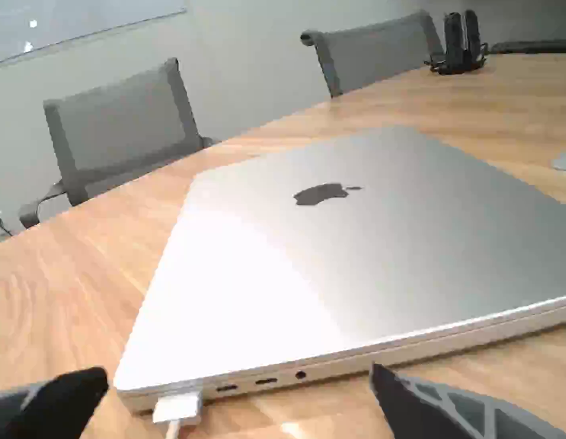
the point at <371, 293> distance to camera:
0.16 metres
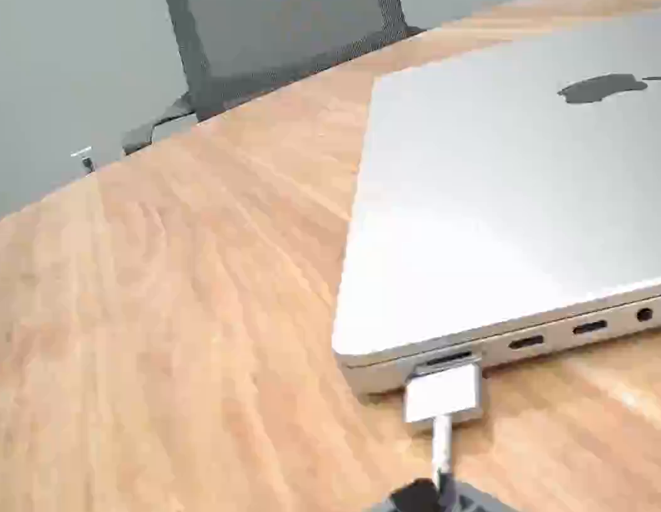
the point at <348, 135> distance to camera:
0.38 metres
